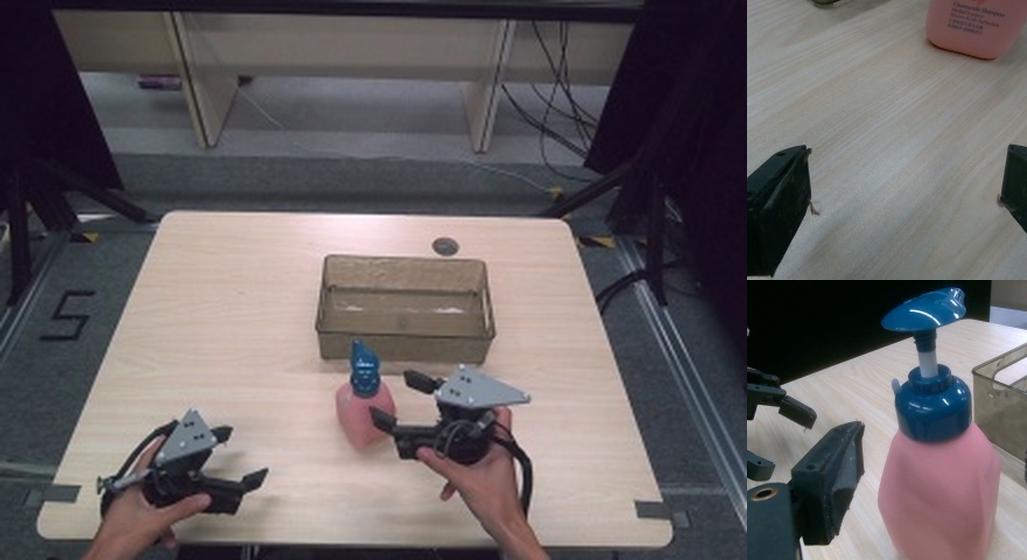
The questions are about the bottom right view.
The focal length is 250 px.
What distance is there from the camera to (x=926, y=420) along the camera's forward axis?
4.42 inches

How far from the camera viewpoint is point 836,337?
1008mm

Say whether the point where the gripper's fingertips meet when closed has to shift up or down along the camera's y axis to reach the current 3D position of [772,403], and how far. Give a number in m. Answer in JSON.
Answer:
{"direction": "up", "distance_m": 0.025}

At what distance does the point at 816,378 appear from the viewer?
49.0 cm

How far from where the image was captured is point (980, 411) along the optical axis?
25.3 cm

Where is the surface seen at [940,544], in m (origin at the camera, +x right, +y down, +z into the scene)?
(0.029, 0.068, 0.136)

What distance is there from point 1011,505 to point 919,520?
11.1cm

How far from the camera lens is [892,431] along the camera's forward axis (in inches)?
12.50

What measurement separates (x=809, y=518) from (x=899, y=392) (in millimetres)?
72

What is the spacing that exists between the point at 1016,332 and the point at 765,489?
0.57 metres

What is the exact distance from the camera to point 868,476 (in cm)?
26.3

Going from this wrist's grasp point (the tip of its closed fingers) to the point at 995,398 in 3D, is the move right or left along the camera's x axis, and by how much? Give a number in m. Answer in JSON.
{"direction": "right", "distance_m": 0.076}

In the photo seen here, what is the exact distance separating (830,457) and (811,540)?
2.4 cm

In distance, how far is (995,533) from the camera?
0.19 m

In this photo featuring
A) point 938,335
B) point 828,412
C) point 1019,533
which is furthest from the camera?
point 938,335

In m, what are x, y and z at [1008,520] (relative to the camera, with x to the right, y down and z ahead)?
(0.097, 0.081, 0.191)

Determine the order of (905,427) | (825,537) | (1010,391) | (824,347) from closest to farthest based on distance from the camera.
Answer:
(825,537) → (905,427) → (1010,391) → (824,347)

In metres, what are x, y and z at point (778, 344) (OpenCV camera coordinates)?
(-0.344, -0.241, 0.863)

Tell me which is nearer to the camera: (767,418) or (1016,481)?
(1016,481)

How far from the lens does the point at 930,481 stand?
0.402 feet

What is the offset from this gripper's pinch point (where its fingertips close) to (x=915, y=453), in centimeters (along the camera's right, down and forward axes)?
(-1.0, 1.0, 1.4)

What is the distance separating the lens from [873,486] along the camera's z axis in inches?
9.96

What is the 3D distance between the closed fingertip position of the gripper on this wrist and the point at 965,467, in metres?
0.02

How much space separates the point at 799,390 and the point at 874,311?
76.0 centimetres

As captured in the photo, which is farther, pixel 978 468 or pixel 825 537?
pixel 978 468

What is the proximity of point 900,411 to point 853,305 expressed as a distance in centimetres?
101.1

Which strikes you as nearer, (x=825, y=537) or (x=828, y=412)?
(x=825, y=537)
